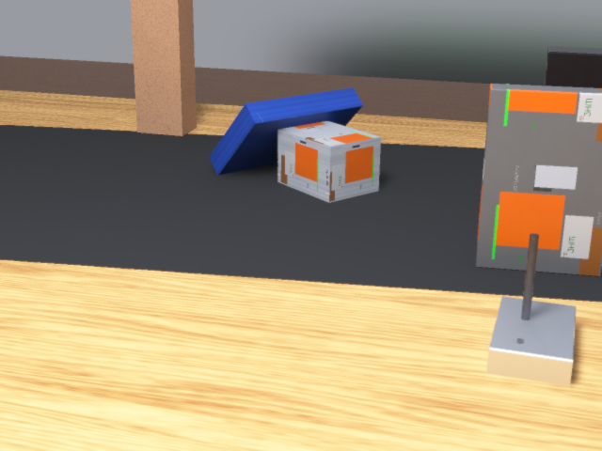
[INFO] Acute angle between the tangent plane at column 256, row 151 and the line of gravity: 45 degrees
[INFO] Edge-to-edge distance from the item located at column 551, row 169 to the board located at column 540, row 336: 7.7 cm
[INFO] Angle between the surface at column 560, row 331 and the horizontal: 0 degrees
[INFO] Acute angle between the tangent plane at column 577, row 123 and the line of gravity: 0 degrees
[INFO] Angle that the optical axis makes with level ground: 20 degrees
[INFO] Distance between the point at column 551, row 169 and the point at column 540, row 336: 14.0 cm
